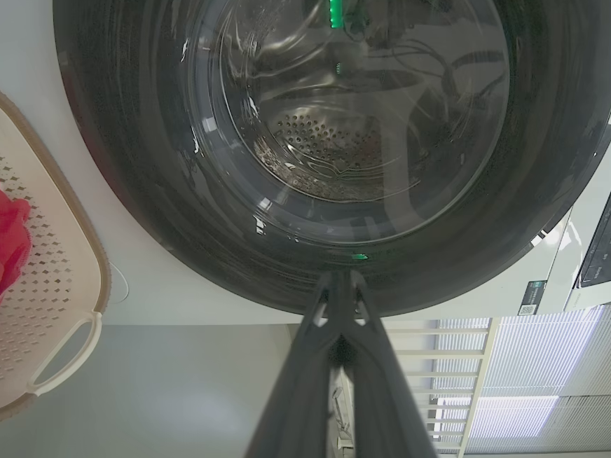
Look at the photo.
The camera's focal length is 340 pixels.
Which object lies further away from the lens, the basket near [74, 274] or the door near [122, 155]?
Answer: The basket.
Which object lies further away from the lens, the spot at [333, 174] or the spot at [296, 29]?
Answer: The spot at [333, 174].
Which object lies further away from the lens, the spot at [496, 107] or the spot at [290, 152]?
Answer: The spot at [290, 152].
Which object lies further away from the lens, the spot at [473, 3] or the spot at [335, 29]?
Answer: The spot at [335, 29].
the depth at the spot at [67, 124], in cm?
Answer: About 38.9 cm.
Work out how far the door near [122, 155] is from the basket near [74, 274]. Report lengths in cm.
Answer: About 19.9 cm.
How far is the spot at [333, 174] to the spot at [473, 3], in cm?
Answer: About 21.9 cm.
